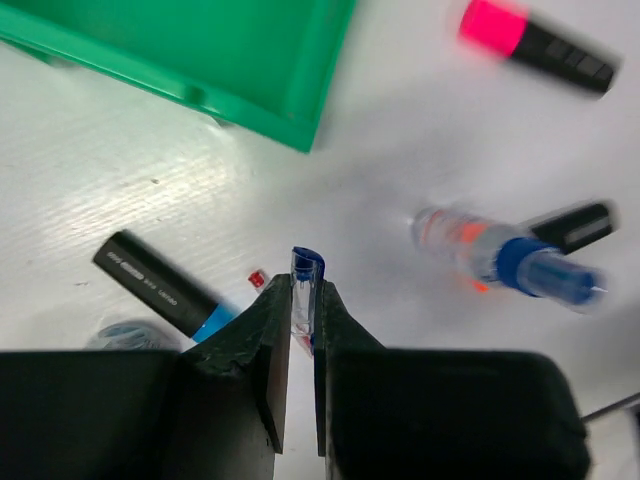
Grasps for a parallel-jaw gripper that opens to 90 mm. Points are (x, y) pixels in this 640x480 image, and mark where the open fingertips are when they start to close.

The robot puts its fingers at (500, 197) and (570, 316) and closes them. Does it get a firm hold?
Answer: Yes

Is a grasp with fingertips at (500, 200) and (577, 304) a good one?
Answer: Yes

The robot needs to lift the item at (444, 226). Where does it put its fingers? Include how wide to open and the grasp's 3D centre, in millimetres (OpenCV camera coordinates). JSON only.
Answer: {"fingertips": [[495, 300], [561, 234]], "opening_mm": 38, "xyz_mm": [86, 10, 161]}

